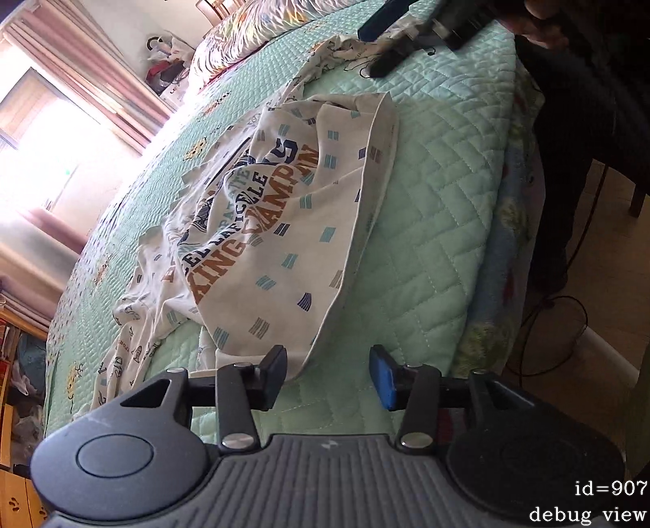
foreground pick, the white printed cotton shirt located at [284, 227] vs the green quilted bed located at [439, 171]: green quilted bed
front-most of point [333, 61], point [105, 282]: point [333, 61]
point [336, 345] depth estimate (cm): 16.7
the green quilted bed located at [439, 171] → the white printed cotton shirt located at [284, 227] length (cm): 11.9
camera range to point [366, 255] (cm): 18.4
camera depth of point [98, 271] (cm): 68.3
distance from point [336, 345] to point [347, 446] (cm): 10.5
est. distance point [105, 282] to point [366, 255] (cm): 63.8
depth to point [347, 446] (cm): 6.2
